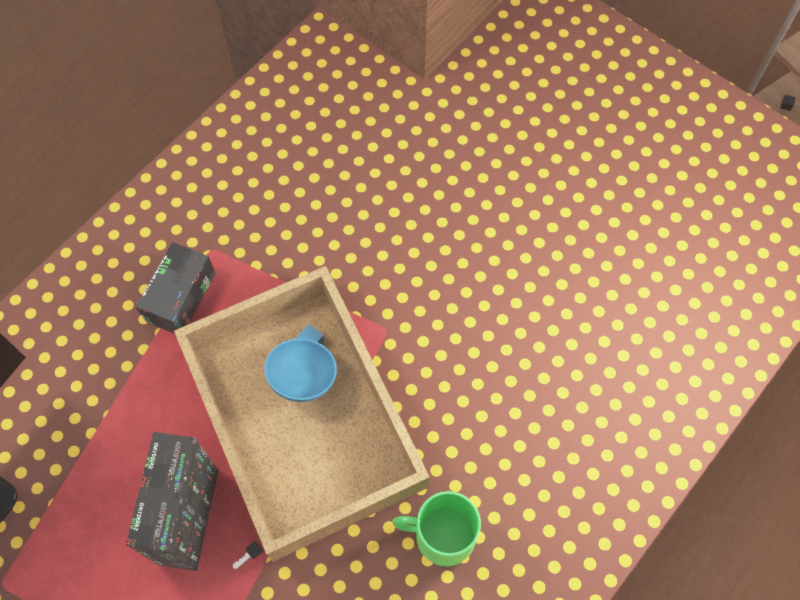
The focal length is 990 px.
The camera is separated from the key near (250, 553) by 5 feet.
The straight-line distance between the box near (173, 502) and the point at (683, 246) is 3 feet.
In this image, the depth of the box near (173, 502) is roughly 4 feet.
